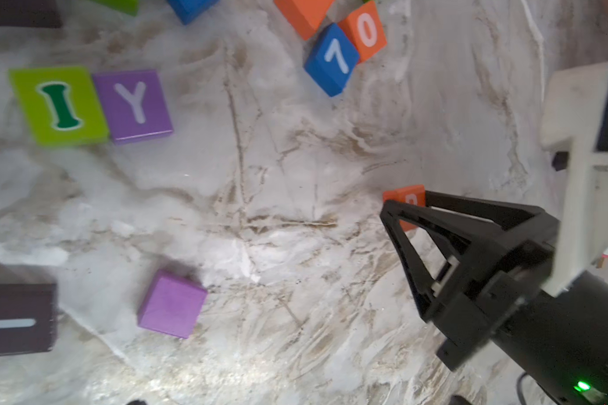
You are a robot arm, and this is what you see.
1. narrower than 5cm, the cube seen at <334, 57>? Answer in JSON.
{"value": true}
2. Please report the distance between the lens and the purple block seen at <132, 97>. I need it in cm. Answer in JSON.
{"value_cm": 14.6}
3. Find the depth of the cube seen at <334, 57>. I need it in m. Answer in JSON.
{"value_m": 0.199}
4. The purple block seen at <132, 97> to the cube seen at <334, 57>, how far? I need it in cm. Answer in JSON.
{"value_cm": 12.9}
